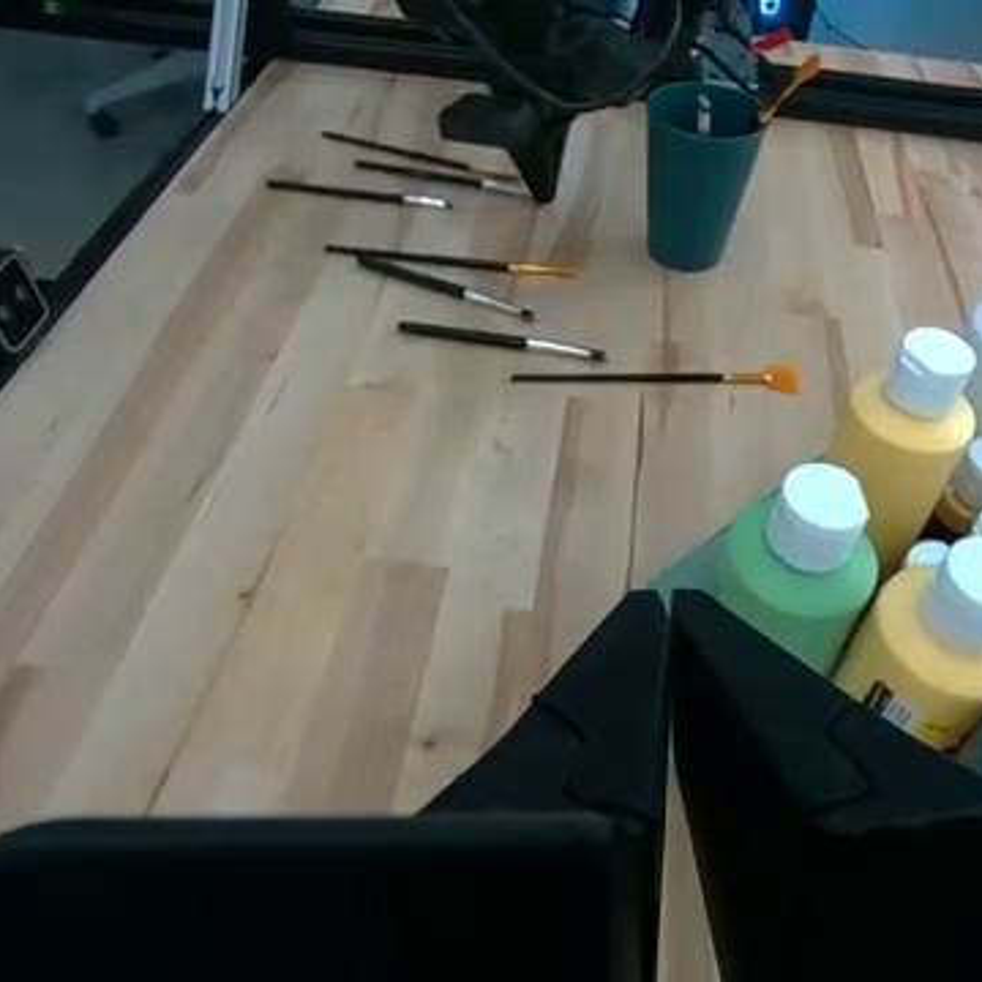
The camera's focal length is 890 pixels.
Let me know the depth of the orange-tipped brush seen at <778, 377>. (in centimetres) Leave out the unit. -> 55.7
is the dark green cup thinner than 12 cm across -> Yes.
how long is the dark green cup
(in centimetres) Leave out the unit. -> 11.9
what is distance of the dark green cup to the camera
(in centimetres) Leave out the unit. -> 56.3
